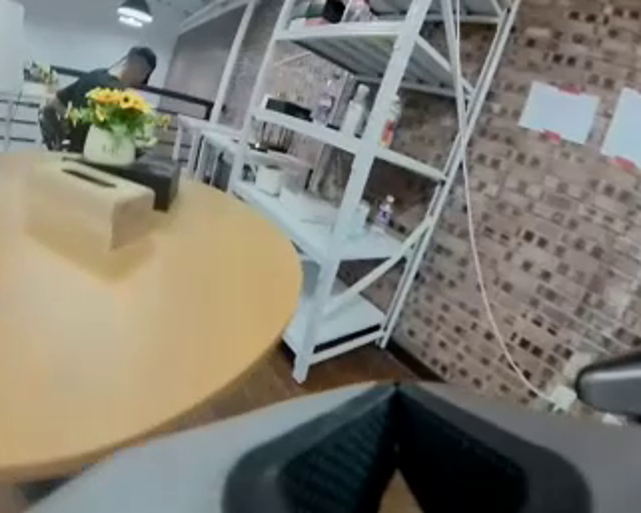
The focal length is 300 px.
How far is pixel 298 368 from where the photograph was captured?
1130mm

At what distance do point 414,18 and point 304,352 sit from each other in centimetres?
116.8

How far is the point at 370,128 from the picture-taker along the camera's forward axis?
32.46 inches

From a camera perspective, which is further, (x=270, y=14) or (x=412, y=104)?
(x=270, y=14)

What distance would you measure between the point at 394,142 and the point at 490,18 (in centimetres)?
74.3

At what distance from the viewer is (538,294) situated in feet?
3.063

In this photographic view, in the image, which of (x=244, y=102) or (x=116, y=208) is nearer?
(x=116, y=208)

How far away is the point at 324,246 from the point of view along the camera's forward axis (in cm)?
105.0

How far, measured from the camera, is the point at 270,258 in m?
0.573

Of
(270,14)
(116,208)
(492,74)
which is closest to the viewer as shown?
(116,208)

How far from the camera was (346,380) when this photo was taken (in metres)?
1.224

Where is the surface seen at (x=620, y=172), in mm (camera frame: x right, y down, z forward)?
(1009, -283, 689)

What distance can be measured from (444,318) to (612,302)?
68.1 centimetres

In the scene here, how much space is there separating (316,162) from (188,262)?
146.1 cm

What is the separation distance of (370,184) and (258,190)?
57.3 centimetres

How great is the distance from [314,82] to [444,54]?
3.314ft

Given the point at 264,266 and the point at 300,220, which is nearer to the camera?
the point at 264,266

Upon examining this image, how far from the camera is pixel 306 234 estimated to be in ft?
3.621

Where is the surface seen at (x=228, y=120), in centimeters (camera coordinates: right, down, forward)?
(-91.2, -127.7, 273.1)

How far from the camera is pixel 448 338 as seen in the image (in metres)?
1.220

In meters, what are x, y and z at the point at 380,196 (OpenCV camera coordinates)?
(0.302, -0.308, 1.493)

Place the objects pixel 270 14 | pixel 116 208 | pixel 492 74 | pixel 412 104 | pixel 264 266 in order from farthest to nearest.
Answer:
pixel 270 14 > pixel 412 104 > pixel 492 74 > pixel 264 266 > pixel 116 208

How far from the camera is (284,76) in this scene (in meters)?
2.186
